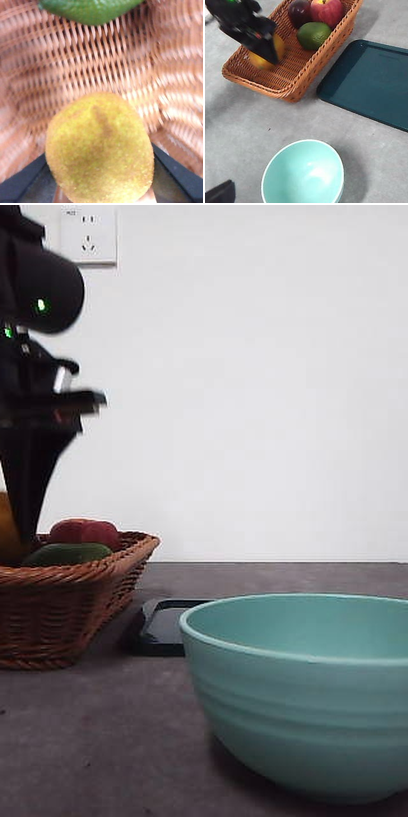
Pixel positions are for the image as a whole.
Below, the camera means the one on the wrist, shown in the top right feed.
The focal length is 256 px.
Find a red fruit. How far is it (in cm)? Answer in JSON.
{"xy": [326, 8], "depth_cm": 51.7}
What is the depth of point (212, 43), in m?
0.707
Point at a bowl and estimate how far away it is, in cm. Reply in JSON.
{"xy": [302, 181], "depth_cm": 41.1}
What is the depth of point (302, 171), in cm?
41.5
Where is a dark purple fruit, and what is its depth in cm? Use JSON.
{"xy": [299, 13], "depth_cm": 55.3}
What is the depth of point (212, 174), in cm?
47.1
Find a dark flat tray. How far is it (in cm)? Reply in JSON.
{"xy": [405, 89], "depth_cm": 44.8}
